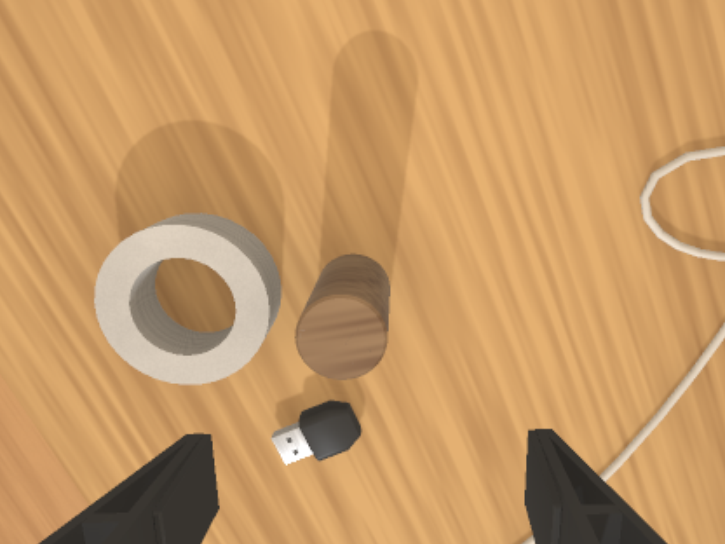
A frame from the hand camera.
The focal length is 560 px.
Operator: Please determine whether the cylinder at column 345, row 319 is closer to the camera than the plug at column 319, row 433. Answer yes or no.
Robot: Yes
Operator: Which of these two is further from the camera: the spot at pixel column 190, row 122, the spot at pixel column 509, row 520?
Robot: spot at pixel column 509, row 520
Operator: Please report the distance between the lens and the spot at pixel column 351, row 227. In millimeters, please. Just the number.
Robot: 193
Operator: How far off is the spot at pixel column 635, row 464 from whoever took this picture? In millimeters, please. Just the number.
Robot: 212
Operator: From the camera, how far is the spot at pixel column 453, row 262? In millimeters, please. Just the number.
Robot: 194
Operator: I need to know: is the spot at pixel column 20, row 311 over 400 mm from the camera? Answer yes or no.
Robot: No
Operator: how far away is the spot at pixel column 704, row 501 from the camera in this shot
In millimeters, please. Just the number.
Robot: 215
